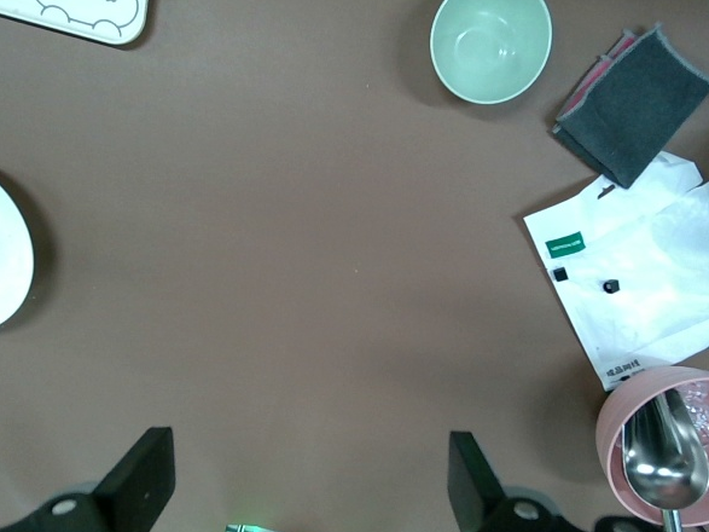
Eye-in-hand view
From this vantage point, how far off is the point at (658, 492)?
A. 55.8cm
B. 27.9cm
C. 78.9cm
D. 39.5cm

A

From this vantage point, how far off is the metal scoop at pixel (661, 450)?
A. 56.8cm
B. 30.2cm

A

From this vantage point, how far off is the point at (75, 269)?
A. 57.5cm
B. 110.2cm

A

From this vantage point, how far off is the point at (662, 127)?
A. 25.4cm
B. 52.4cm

B

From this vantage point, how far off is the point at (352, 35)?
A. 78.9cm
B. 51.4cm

B

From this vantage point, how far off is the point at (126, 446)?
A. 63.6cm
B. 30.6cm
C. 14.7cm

A

